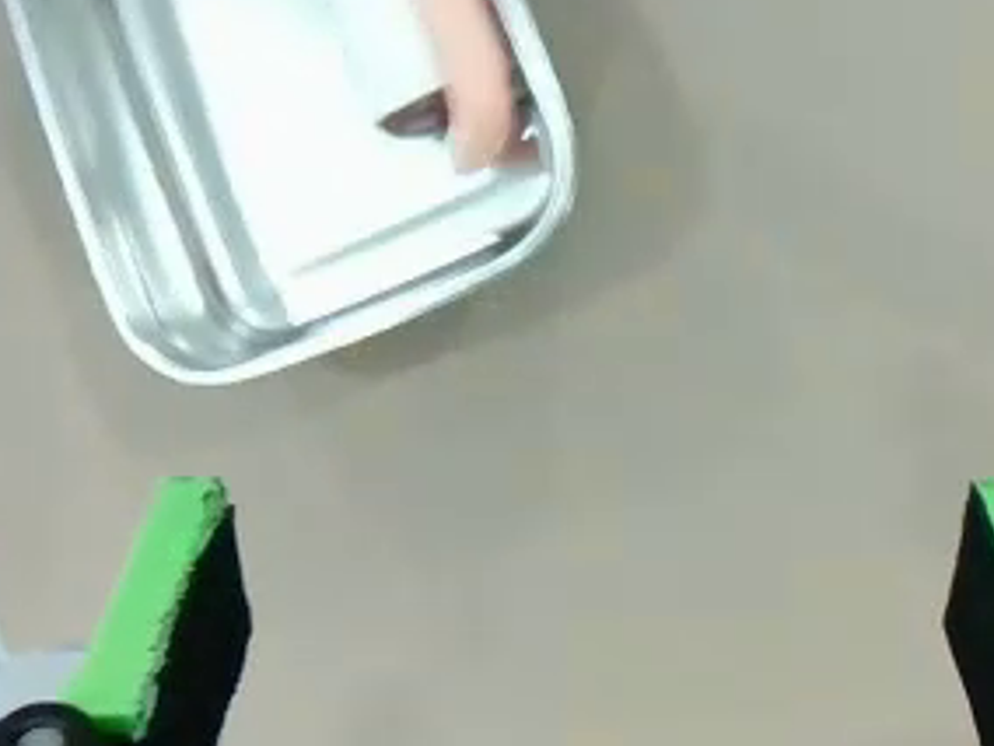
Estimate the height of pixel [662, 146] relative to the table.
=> 0.0 centimeters.
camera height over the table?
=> 35.1 centimeters.
